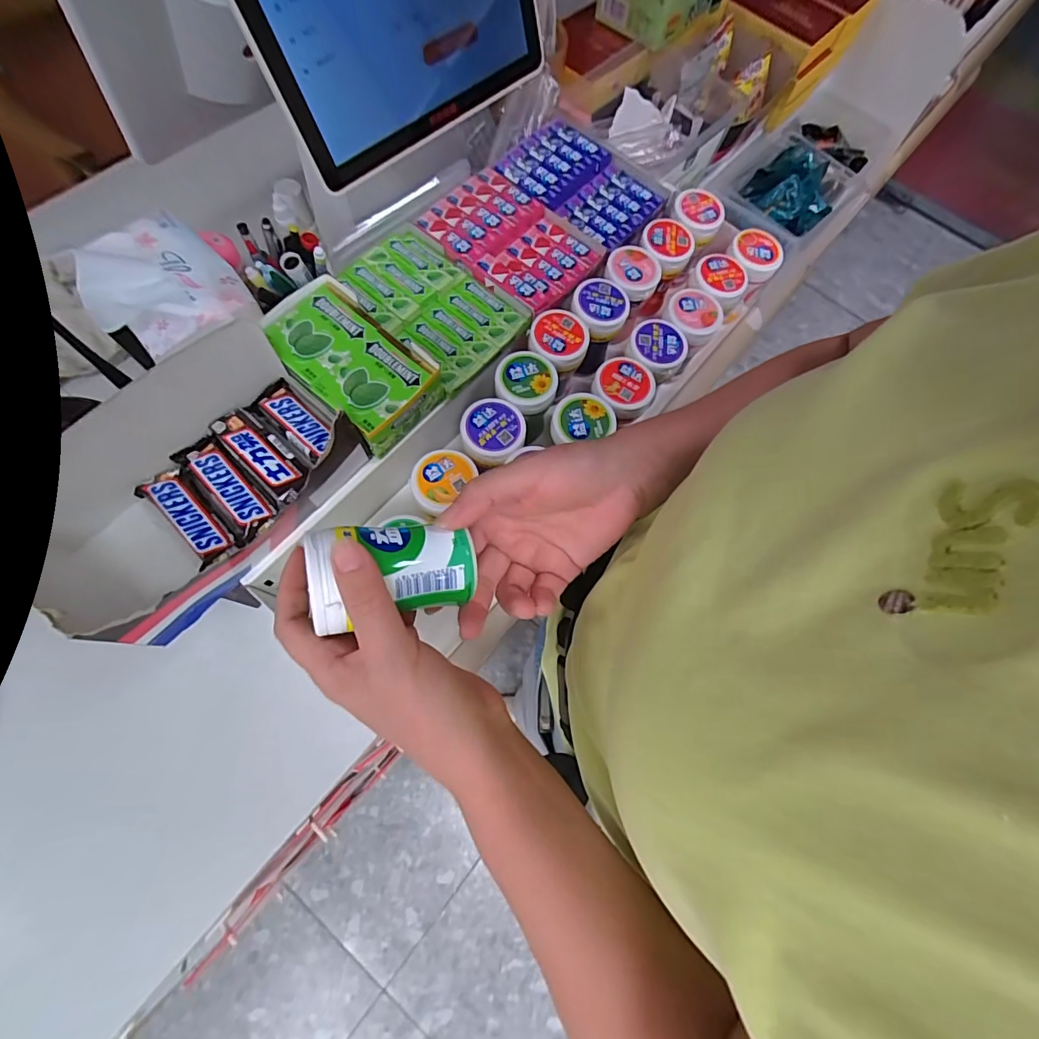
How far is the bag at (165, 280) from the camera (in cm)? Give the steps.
Edge pixels: (91, 318), (217, 252)
True span ≈ 10.8 cm
Span in the image = √((217 − 91)² + (318 − 252)²) = 142 px
Focal length ≈ 470 px
Depth = focal length × true span ÷ span in the image = 470 × 10.8 ÷ 142 = 35.7 cm
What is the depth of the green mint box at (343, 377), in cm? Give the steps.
Edge pixels: (287, 298), (418, 423)
True span ≈ 14.8 cm
Span in the image = √((418 − 287)² + (423 − 298)²) = 181 px
Depth = focal length × true span ÷ span in the image = 470 × 14.8 ÷ 181 = 38.4 cm
